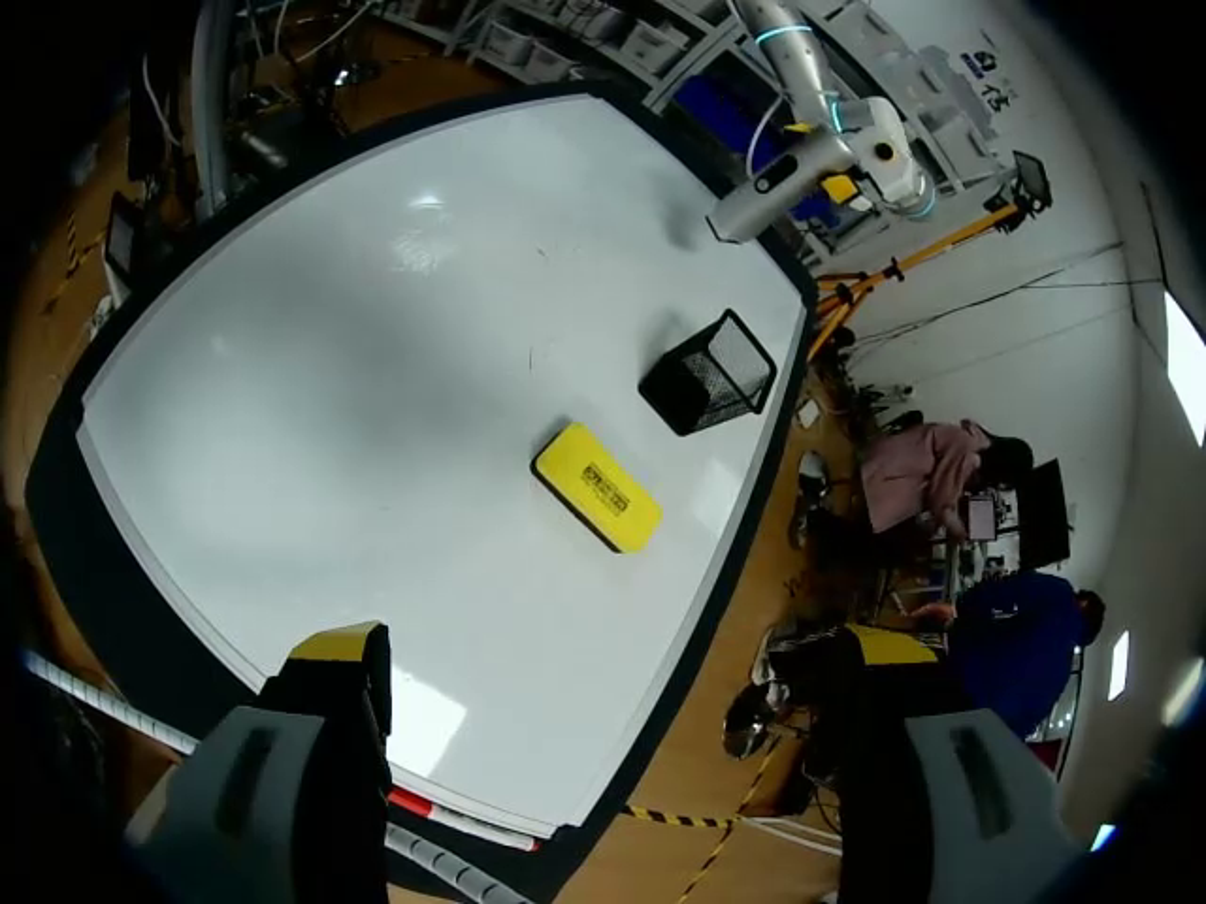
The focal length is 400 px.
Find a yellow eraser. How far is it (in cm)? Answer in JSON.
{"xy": [575, 466], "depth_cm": 30.0}
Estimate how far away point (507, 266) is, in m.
0.335
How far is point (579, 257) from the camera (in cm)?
38.4
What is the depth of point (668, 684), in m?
0.327
